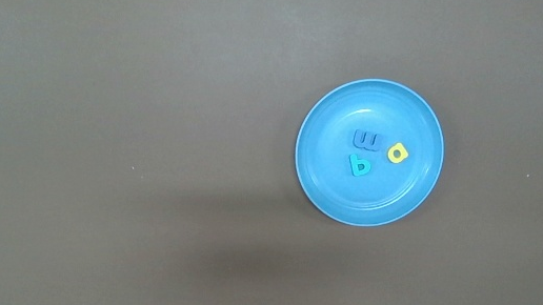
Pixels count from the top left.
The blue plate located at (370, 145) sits 557 mm from the camera.
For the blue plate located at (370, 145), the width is 196 mm.
